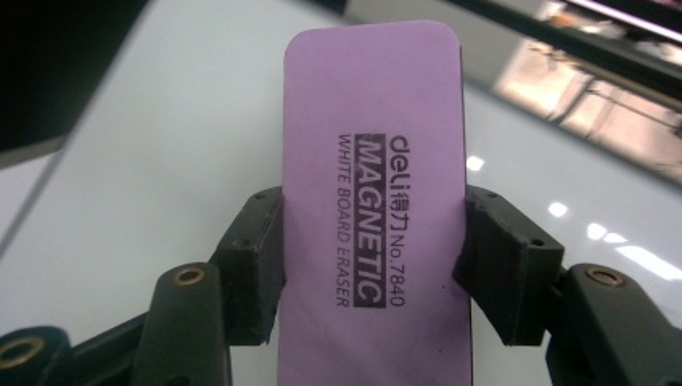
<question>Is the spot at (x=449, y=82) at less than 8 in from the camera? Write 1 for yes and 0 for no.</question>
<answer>1</answer>
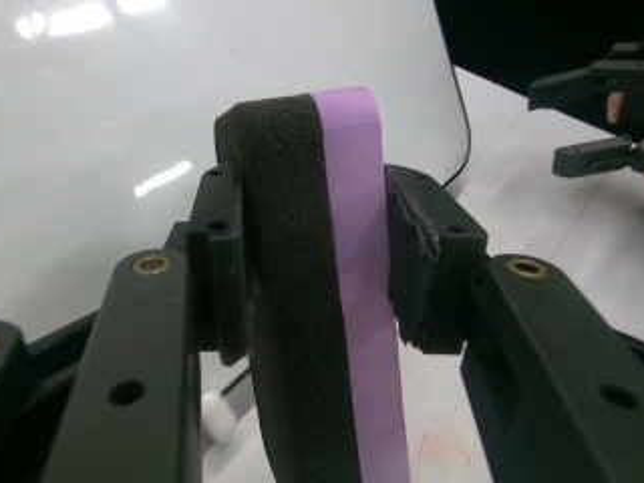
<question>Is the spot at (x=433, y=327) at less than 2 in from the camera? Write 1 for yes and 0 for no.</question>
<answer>0</answer>
